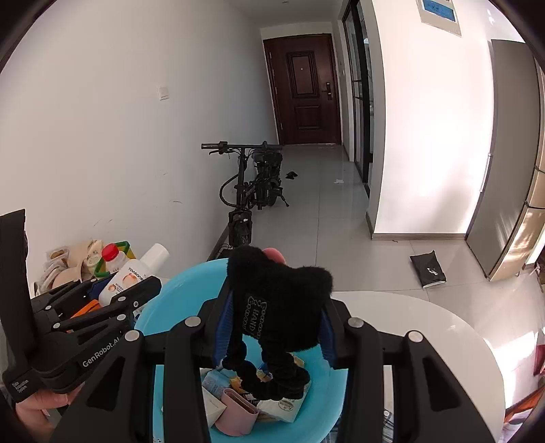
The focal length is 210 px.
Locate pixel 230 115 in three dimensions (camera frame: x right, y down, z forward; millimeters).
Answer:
(-403, -1118, 1831)

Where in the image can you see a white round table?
(442, 340)

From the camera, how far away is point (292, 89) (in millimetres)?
3174

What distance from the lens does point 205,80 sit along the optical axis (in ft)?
4.29

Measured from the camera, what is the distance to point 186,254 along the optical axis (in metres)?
1.29

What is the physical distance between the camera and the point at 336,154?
322.5 cm

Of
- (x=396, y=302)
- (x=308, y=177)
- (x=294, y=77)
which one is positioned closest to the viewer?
(x=396, y=302)

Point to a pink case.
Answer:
(235, 419)

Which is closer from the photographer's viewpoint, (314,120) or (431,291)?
(431,291)

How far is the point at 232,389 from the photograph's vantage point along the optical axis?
232 millimetres

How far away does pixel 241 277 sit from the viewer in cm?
10.4

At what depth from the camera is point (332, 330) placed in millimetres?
74

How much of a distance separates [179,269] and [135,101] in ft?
3.35

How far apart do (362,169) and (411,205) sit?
113.6 centimetres

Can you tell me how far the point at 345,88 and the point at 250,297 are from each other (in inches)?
128.95

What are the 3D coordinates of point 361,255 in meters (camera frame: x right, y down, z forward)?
(0.665, 0.194, 1.433)

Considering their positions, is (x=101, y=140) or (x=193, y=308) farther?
(x=101, y=140)

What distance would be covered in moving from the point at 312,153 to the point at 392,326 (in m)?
3.41

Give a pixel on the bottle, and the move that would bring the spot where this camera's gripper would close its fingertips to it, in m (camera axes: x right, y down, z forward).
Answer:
(133, 276), offset (-0.122, 0.005, 0.022)

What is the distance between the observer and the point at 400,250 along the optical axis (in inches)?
54.39
